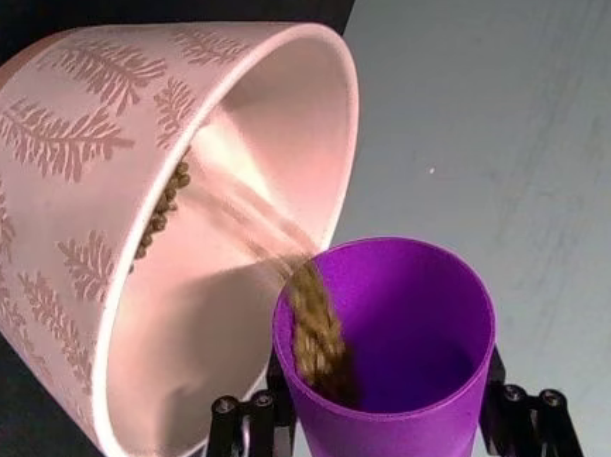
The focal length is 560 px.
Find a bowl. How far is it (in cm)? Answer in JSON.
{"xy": [51, 165], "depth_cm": 12.0}
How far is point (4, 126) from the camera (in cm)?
13.4
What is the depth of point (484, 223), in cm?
62.6
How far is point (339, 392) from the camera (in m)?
0.154
